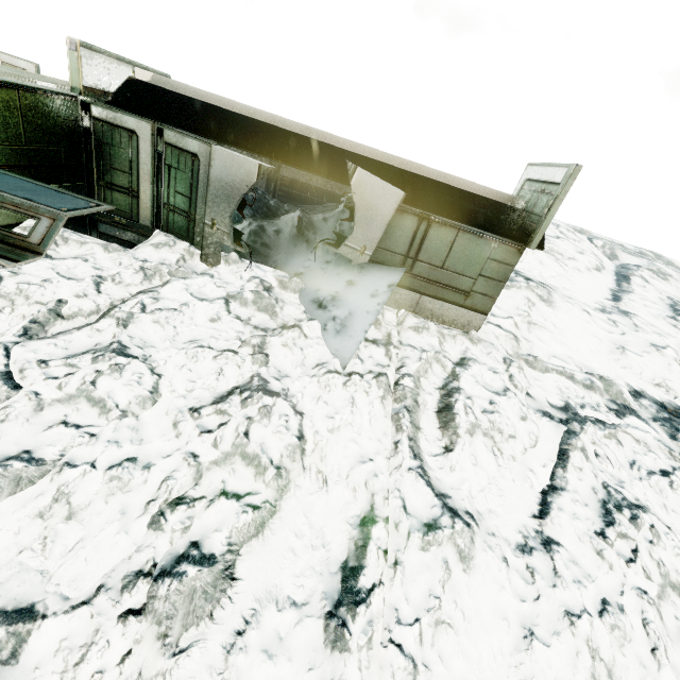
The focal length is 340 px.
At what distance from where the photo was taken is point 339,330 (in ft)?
23.7

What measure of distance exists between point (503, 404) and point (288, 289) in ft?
17.9

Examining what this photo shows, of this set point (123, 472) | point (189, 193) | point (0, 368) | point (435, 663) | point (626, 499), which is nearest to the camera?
point (435, 663)

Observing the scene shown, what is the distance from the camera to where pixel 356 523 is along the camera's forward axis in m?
4.59

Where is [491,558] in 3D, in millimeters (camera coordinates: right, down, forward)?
(2068, 2983, 4645)

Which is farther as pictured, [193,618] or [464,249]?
[464,249]

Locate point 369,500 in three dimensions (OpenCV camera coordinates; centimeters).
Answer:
(42, 230, 485)

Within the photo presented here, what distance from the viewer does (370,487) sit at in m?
4.99

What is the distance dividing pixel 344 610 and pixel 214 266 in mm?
7232

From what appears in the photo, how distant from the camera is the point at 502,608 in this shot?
4262mm

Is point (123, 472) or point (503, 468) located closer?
point (123, 472)

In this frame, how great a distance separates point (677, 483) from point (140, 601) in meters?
8.98

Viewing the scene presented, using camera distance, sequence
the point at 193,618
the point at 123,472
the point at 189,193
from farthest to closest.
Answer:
1. the point at 189,193
2. the point at 123,472
3. the point at 193,618

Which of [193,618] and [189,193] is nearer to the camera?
[193,618]

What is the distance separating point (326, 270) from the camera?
865cm

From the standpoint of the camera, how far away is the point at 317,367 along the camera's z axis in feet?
21.2

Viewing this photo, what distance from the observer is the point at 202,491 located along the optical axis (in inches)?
170

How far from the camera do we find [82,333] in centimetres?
561

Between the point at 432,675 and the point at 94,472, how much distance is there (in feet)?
14.5

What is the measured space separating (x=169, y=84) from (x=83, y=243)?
178 inches

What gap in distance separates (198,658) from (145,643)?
0.52 m

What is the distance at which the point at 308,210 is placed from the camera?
10.9 m

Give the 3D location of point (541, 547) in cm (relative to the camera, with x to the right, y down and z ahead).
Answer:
(295, 305, 498)
